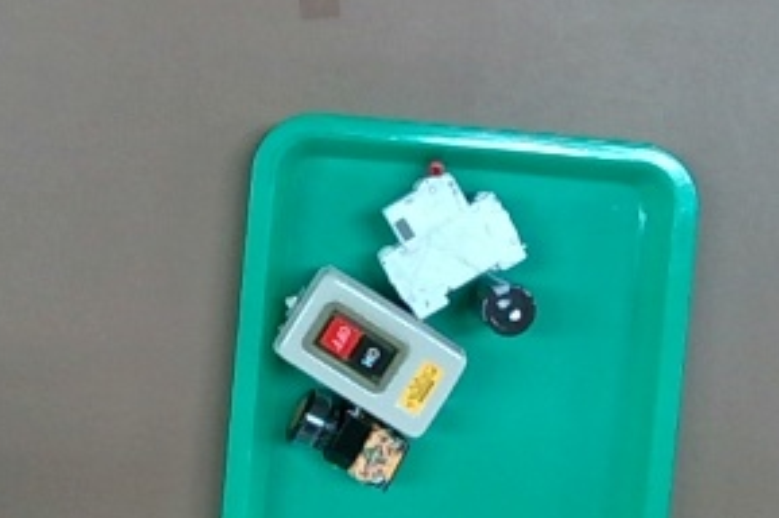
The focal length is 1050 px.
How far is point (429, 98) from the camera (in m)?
0.63
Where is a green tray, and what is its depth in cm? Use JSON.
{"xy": [540, 473], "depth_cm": 63.9}
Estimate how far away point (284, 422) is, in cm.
62.8
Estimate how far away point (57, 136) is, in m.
0.63
